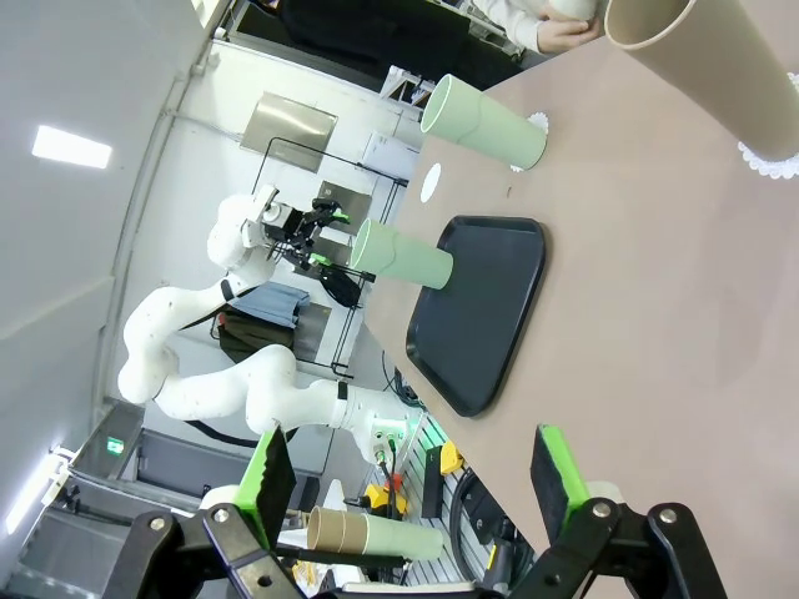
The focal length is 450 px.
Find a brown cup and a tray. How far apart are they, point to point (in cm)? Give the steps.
Brown cup: pixel (699, 69), depth ≈ 19.4 cm
Tray: pixel (481, 313), depth ≈ 61.6 cm
Difference in the image plane ≈ 15.6 cm
Depth difference = 61.6 - 19.4 = 42.2 cm
Straight-line distance = √(difference in the image plane² + depth difference²) = √(15.6² + 42.2²) = 45.0 cm
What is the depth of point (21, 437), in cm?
231.7
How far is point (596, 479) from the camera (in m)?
0.344
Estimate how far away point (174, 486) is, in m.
4.538
